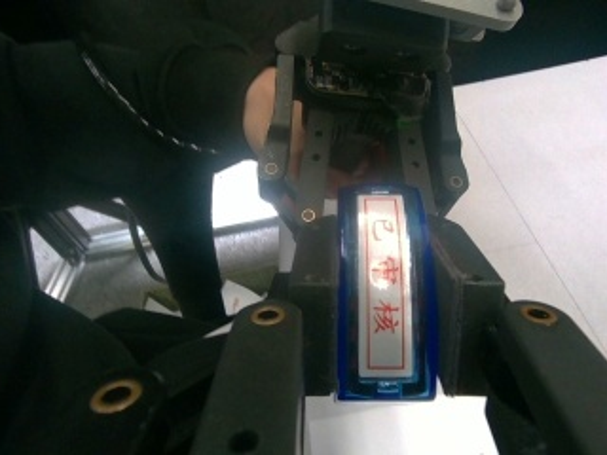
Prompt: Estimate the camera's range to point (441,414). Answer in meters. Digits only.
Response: 0.231

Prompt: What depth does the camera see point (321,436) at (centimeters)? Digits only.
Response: 24.0

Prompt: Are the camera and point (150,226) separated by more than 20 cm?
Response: yes

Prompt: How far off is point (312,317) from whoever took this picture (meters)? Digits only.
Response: 0.075

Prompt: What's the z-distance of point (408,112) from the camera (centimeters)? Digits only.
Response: 16.2

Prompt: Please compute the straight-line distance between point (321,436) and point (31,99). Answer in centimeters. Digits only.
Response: 28.7

